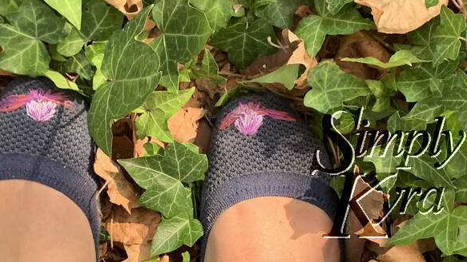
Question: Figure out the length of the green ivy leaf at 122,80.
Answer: Roughly 9.3 cm.

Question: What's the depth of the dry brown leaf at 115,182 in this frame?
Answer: Roughly 60.3 cm.

